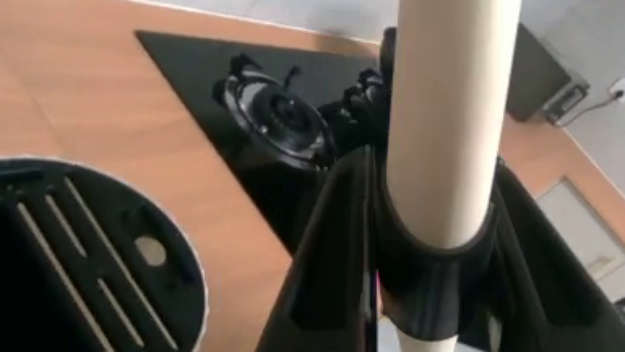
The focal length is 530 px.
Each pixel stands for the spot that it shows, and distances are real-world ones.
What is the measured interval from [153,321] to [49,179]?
0.091 m

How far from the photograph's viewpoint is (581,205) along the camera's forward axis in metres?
1.500

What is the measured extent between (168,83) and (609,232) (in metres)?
1.330

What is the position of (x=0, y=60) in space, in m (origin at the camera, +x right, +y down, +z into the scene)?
(-0.319, -0.119, 0.595)

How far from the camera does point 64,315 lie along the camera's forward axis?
24.1 centimetres

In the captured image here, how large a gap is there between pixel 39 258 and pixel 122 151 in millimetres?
381

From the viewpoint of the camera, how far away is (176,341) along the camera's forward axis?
262mm

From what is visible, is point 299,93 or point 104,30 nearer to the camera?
point 104,30

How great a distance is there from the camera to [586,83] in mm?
1625

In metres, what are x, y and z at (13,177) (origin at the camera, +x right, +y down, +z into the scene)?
(-0.141, 0.001, 0.272)

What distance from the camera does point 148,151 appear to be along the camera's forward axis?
639mm

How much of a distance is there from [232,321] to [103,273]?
303mm

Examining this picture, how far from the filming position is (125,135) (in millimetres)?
637

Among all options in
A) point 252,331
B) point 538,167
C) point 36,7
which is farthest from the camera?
point 538,167

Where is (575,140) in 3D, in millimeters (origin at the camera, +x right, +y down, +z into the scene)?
(925, -129, 1767)

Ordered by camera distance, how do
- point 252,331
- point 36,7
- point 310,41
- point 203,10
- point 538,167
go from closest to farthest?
point 252,331 < point 36,7 < point 203,10 < point 310,41 < point 538,167

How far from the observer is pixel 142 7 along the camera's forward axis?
779mm

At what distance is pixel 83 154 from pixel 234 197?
17.2cm

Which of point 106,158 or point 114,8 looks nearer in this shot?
point 106,158

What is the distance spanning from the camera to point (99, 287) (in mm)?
259

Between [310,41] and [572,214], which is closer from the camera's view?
[310,41]

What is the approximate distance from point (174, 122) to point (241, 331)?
281mm

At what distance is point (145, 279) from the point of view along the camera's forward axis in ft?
0.913
